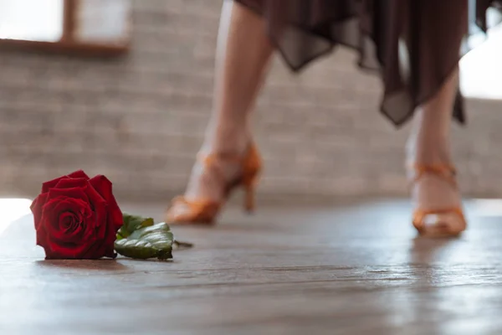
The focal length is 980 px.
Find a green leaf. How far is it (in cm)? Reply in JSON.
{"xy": [145, 240], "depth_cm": 90.5}
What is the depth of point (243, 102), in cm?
142.4
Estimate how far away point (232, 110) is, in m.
1.421
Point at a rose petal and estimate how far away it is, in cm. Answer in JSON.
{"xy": [110, 199], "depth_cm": 87.2}
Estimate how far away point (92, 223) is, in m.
0.857
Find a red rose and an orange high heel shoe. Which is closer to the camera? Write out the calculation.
Red rose: at (77, 217), depth ≈ 85.7 cm
Orange high heel shoe: at (214, 207), depth ≈ 142.4 cm
Comparison: 85.7 < 142.4
Closer to the camera: red rose
